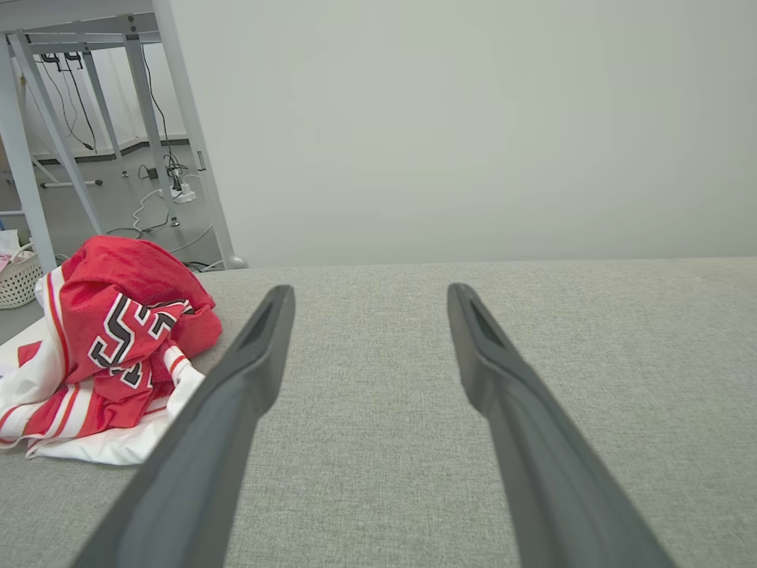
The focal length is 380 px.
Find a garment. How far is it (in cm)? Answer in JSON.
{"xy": [102, 346], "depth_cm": 25.1}
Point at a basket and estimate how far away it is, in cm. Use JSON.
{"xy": [4, 295], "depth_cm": 109.8}
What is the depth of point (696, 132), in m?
0.563
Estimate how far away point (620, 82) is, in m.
0.539
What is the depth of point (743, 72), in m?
0.511
